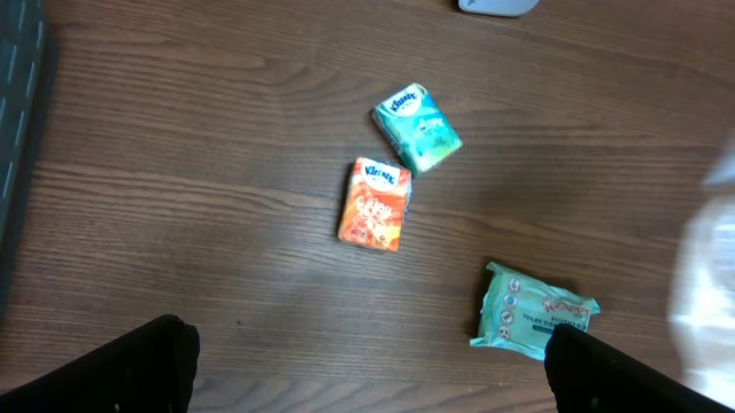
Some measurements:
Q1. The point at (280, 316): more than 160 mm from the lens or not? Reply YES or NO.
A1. YES

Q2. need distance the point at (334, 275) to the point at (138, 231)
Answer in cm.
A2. 16.5

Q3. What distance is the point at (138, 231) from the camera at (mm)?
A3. 301

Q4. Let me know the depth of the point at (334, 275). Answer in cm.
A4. 33.2

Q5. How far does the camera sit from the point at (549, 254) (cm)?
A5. 38.4

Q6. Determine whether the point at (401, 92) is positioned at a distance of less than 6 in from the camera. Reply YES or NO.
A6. NO

